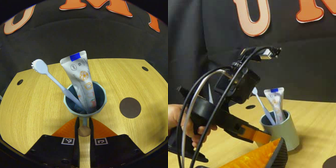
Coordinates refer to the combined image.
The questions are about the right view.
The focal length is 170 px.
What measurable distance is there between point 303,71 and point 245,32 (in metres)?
0.408

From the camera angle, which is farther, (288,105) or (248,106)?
(248,106)

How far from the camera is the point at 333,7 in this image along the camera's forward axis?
0.442 metres

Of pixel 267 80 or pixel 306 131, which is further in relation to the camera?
pixel 267 80

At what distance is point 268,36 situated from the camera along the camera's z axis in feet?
2.385

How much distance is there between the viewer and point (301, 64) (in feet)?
2.115

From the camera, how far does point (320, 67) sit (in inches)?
22.77

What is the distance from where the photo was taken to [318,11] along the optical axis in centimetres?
49.3

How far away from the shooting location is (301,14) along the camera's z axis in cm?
55.1

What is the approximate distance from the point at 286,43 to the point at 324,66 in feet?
0.668

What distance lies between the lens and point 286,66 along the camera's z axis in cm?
71.2

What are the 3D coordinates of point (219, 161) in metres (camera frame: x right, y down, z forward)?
(-0.120, 0.246, 0.420)

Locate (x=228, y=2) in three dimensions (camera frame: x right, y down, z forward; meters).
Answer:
(-0.193, -0.531, 0.865)

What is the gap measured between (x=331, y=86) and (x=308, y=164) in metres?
0.394

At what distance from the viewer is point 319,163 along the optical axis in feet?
0.947

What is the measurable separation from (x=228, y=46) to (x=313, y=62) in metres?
0.559

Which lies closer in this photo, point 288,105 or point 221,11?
point 288,105
